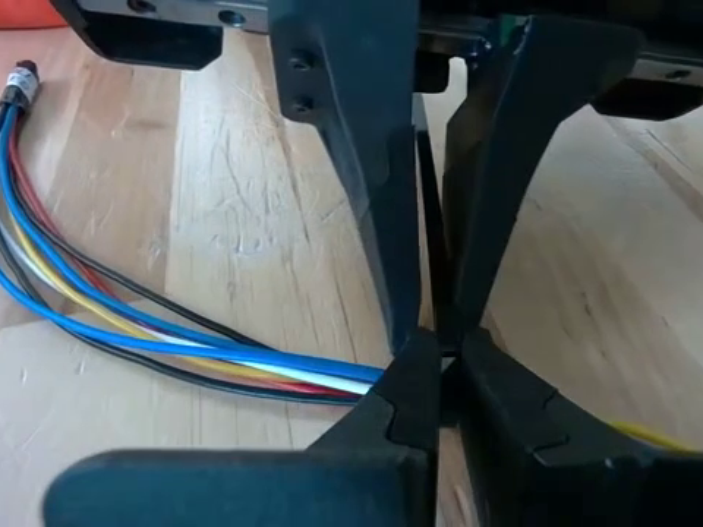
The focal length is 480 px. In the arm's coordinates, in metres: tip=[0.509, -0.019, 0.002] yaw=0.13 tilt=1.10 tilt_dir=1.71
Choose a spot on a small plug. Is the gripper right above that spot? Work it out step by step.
Small plug: pixel (24, 79)
Going straight down, the gripper lands at: (441, 376)
Offset right in the picture ≈ -0.176 m
Offset up in the picture ≈ 0.143 m
Picture right, in the arm's axes = (cos(yaw), sin(yaw)) = (cos(0.13), sin(0.13)) = (0.992, 0.130)
Picture up, in the arm's axes = (-sin(yaw), cos(yaw)) = (-0.130, 0.992)
Move = offset right × picture right + offset up × picture up = -0.176 × (0.992, 0.130) + 0.143 × (-0.130, 0.992) = (-0.193, 0.119) m
Target = tip + move = (0.509, -0.019) + (-0.193, 0.119) = (0.316, 0.100) m
Distance to move = √((-0.193)² + 0.119²) = 0.227 m
Lined up (within 0.02 m)? 0.227 ≥ 0.02, so no
